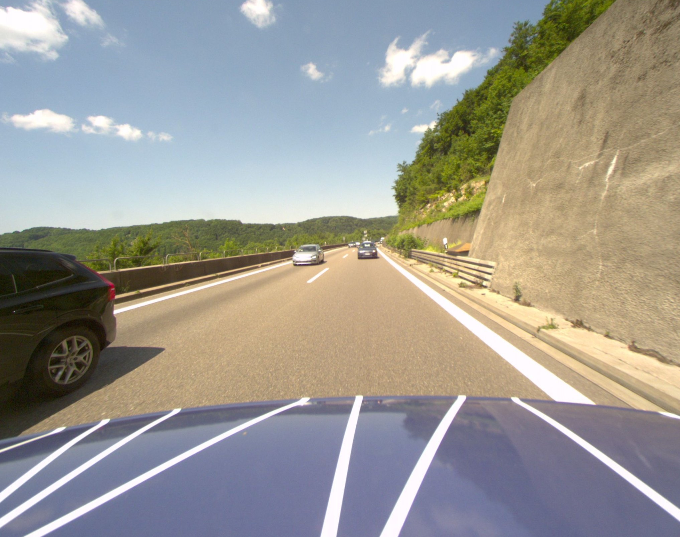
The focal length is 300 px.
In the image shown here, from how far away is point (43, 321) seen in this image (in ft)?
10.9

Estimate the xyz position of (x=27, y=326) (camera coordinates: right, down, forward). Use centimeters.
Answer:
(-307, 55, 327)

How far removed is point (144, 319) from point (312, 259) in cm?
1339

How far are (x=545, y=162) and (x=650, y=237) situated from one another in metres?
3.56

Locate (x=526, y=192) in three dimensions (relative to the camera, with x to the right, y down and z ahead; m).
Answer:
(4.47, -1.82, 6.87)

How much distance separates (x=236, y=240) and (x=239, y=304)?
21.6 metres

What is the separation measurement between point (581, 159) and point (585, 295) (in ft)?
8.50

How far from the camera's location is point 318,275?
50.4 feet

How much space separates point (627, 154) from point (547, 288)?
95.9 inches

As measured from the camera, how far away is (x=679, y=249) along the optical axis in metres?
3.10

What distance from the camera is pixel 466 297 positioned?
7.59 metres

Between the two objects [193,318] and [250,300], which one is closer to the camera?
[193,318]

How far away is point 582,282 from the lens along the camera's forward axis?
449 centimetres

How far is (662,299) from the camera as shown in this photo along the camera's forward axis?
321 centimetres

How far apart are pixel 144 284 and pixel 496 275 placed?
11.3m

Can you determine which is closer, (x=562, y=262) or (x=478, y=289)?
(x=562, y=262)

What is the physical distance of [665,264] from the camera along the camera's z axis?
3.26 meters

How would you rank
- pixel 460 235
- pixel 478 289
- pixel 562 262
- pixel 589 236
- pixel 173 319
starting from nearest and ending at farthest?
pixel 589 236 < pixel 562 262 < pixel 173 319 < pixel 478 289 < pixel 460 235

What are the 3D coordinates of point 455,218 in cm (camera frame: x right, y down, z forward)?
(697, -301, 1757)

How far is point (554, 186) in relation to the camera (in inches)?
225

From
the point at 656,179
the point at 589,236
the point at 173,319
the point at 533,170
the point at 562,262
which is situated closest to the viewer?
the point at 656,179

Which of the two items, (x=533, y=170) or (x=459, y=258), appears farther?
(x=459, y=258)

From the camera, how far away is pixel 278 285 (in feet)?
41.5
